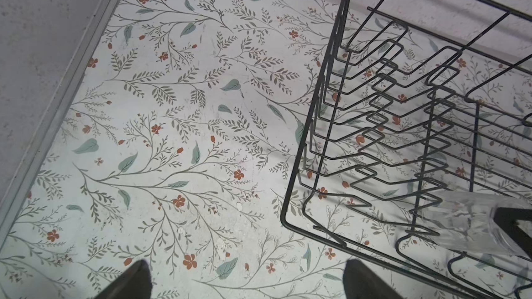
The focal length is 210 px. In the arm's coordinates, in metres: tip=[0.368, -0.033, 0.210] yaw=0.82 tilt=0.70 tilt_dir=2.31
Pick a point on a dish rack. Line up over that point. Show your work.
Dish rack: at (404, 133)
Spot straight below the gripper: (237, 227)
Offset right in the picture ≈ 0.275 m
Offset up in the picture ≈ 0.135 m
Picture right, in the arm's axes = (cos(yaw), sin(yaw)) = (cos(0.82), sin(0.82)) = (0.682, 0.731)
Picture up, in the arm's axes = (-sin(yaw), cos(yaw)) = (-0.731, 0.682)
Move = offset right * picture right + offset up * picture up = 0.275 * (0.682, 0.731) + 0.135 * (-0.731, 0.682) = (0.089, 0.293) m
Target = tip + move = (0.368, -0.033) + (0.089, 0.293) = (0.457, 0.260) m
Distance to move = sqrt(0.089^2 + 0.293^2) = 0.306 m
Lined up before the move (within 0.02 m)? 0.306 >= 0.02, so no
